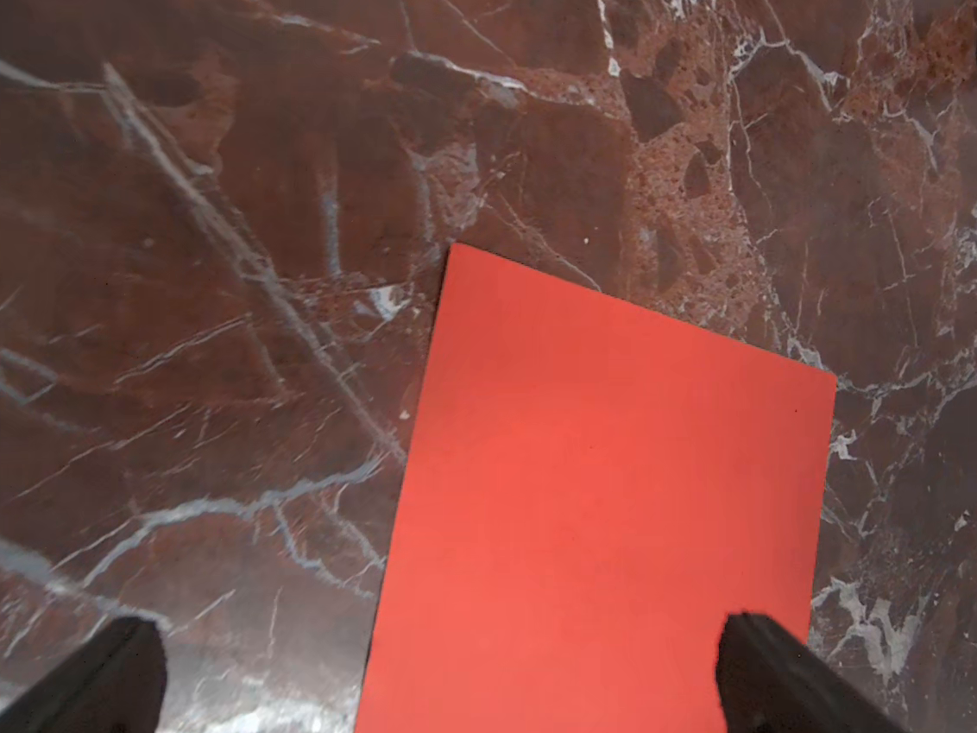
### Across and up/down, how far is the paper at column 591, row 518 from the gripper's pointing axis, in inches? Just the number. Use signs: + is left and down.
[-2.1, 2.5]

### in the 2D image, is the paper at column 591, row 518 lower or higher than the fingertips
higher

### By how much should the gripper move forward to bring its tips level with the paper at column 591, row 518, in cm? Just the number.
9.0

